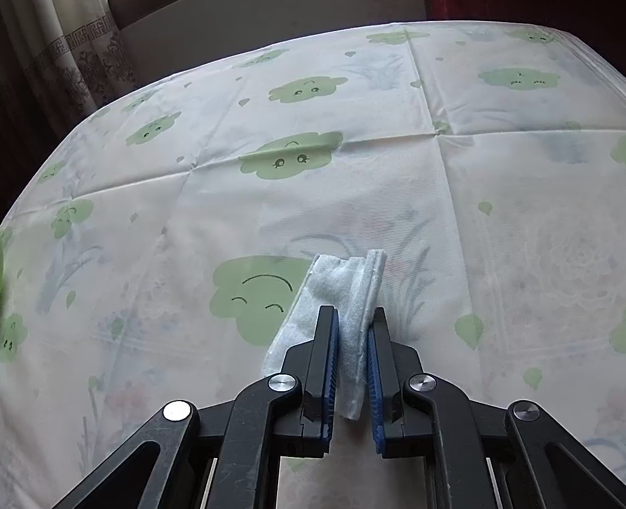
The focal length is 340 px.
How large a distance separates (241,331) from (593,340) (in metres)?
0.144

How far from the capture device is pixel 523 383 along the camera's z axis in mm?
97

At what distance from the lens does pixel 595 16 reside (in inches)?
11.40

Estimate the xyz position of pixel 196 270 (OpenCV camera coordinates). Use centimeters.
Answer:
(-6.1, 0.9, 17.1)

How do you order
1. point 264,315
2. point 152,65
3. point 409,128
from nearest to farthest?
point 264,315
point 409,128
point 152,65

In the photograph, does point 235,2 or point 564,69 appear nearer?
point 564,69

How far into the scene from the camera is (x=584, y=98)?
173 millimetres

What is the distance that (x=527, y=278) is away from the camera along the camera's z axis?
11.9 centimetres

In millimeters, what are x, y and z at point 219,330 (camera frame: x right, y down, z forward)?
(-42, 34, 146)

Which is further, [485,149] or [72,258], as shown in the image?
[72,258]

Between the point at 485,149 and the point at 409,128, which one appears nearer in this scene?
the point at 485,149

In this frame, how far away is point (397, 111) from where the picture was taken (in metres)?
0.209

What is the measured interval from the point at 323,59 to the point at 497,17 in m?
0.318

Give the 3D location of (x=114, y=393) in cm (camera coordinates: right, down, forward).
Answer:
(-10.0, 7.0, 13.9)

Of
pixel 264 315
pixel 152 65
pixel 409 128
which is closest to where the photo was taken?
pixel 264 315

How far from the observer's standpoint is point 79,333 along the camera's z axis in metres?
0.168

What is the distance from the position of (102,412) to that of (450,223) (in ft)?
0.639

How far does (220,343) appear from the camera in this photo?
0.142 m

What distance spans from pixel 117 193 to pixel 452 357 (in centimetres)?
26.7

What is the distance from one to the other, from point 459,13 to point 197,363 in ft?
1.819

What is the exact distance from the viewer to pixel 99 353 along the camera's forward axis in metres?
0.156

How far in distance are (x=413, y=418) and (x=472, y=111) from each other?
197 millimetres

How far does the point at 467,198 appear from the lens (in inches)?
5.98
